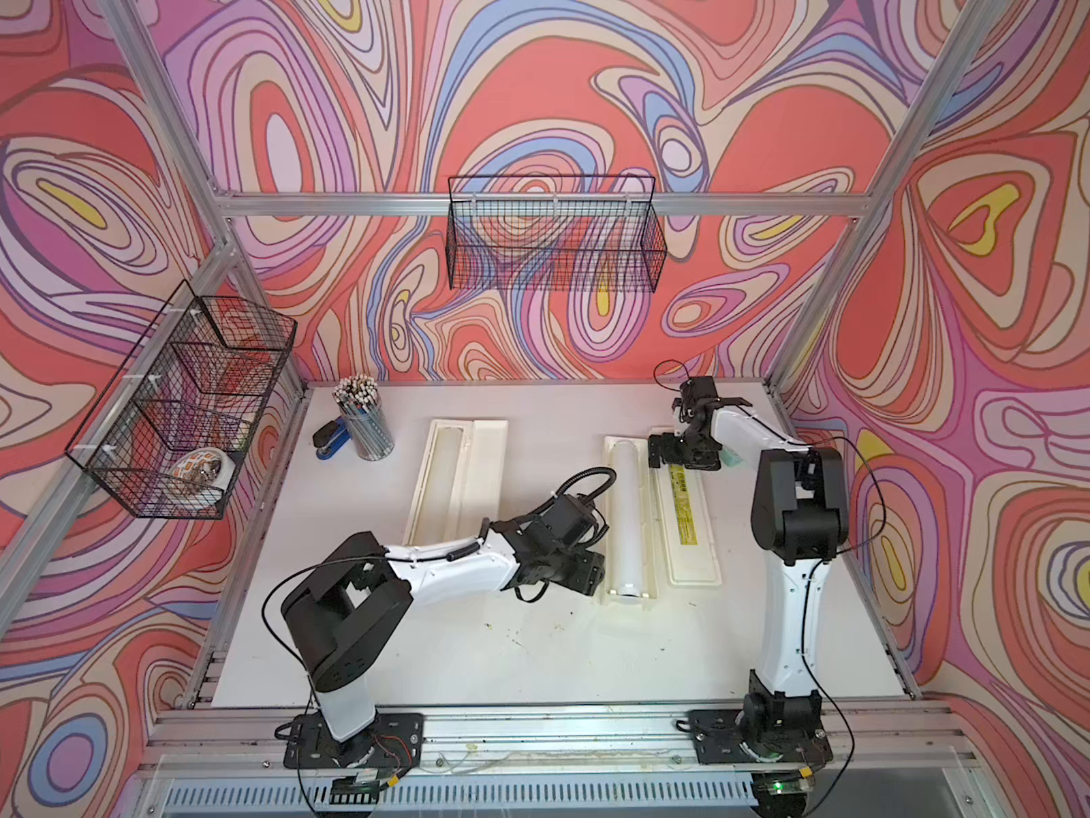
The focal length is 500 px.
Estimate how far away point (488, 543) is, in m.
0.61
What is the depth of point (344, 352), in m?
1.19
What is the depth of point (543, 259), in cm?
102.8
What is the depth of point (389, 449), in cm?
108.7
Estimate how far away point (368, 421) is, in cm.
99.3
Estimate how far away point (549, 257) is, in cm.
102.4
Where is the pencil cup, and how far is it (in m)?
(357, 396), 0.950 m
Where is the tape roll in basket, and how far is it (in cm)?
(210, 465), 74.4 cm
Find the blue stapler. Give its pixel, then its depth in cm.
(329, 439), 107.1 cm
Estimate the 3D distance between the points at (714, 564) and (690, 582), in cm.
5.7
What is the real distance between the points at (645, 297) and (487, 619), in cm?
74.2
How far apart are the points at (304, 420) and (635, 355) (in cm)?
80.3
